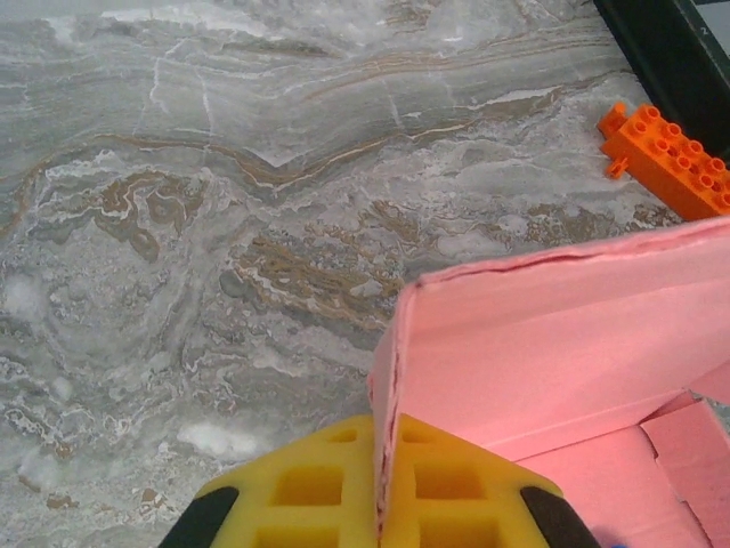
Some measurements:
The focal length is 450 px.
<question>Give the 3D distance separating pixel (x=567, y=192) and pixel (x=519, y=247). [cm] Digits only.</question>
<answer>5.2</answer>
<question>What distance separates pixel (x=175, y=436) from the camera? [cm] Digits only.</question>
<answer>19.3</answer>
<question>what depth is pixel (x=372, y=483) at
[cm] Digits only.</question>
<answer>6.4</answer>
